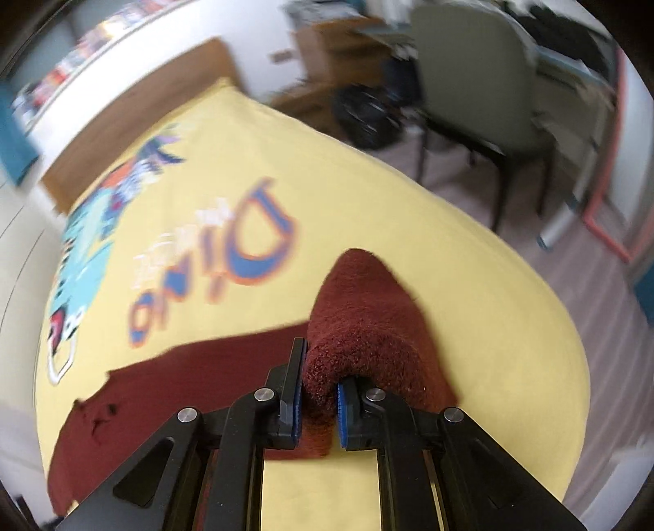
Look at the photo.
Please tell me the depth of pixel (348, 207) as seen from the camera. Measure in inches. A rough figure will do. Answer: 15 inches
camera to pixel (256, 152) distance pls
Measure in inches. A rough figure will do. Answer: 24 inches
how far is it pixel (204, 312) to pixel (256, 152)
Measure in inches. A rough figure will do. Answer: 19 inches
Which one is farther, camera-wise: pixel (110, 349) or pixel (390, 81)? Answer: Pixel (390, 81)
